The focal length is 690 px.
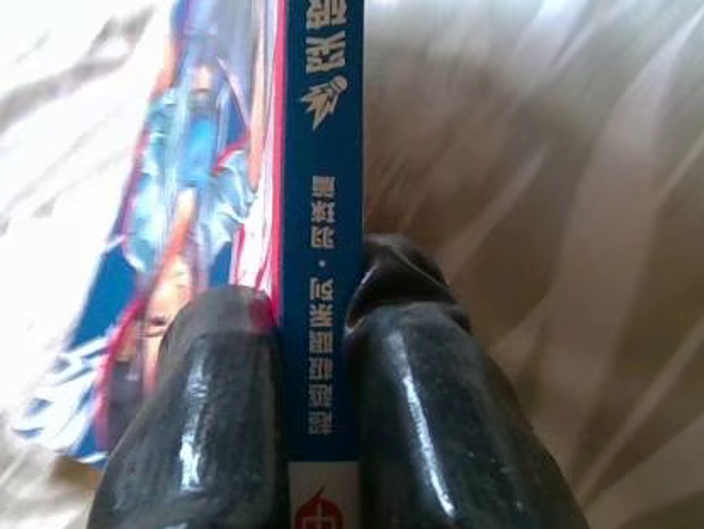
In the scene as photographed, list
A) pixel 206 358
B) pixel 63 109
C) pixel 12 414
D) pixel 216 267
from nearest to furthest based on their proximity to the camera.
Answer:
pixel 206 358, pixel 216 267, pixel 12 414, pixel 63 109

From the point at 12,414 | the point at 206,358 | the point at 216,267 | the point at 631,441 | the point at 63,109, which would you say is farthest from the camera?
the point at 63,109

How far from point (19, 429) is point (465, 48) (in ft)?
0.590

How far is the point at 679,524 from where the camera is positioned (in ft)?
0.466

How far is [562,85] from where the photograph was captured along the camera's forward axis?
189mm

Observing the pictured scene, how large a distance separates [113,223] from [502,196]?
13.9cm

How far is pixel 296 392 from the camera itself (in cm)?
8.1

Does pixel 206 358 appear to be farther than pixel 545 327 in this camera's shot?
No

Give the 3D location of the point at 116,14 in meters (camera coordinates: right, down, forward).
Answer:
(-0.122, -0.129, 0.346)

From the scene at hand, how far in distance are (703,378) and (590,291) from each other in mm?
29

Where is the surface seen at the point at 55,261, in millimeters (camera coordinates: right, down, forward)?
(-111, -1, 244)

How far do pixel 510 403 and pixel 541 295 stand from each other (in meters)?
0.097

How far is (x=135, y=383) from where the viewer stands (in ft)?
0.607

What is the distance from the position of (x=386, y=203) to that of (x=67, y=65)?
9.09 inches

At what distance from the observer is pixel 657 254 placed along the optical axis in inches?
6.18

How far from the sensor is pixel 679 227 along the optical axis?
0.158 metres

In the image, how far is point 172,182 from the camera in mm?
219

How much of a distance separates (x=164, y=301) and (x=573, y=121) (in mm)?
120

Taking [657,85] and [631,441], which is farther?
[657,85]

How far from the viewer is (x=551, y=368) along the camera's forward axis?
15.3 centimetres

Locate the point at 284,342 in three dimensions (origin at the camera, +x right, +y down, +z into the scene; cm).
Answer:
(-0.8, 0.9, 8.1)

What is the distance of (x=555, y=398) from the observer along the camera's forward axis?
151 mm

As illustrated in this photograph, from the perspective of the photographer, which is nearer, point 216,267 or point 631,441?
point 631,441
